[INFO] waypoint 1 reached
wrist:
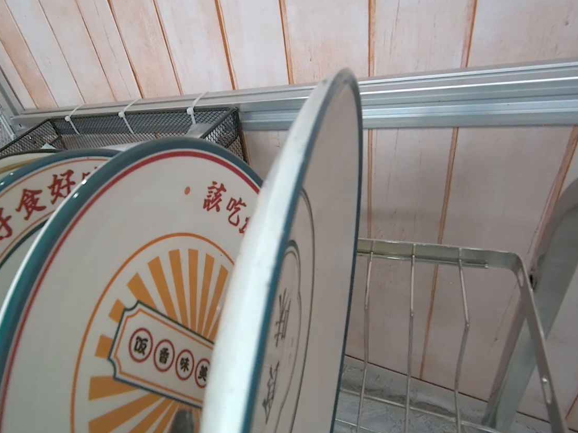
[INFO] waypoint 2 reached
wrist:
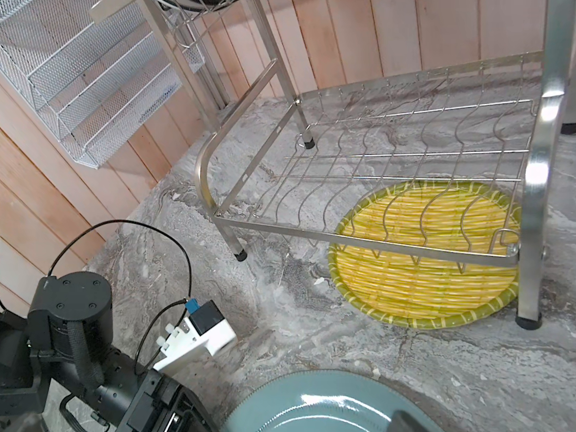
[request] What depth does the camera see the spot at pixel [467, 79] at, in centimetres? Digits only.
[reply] 58.4
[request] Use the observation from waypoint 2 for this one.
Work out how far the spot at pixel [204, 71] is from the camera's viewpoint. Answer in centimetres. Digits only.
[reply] 86.8
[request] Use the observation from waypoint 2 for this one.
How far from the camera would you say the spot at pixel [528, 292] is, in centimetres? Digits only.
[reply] 30.0
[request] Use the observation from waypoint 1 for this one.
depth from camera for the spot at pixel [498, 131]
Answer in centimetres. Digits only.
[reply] 34.0
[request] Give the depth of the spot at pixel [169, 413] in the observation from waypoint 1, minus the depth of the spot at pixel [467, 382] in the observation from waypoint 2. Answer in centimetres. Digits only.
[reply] -17.3
